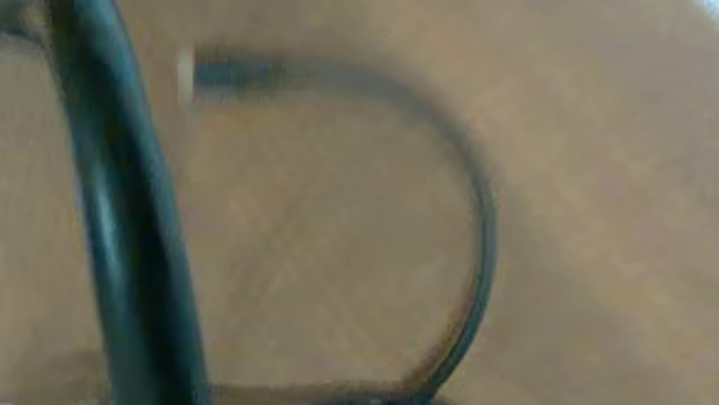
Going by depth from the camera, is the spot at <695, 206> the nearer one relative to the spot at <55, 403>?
No
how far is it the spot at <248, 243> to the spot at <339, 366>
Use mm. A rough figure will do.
That's roughly 63 mm.
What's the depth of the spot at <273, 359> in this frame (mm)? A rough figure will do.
I'd estimate 323 mm.
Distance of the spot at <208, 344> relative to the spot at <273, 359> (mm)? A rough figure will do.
Around 27 mm, point to point.
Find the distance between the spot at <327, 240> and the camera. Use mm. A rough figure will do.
Its depth is about 341 mm.
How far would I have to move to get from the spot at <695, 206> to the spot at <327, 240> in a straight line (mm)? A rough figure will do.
Roughly 165 mm in a straight line.
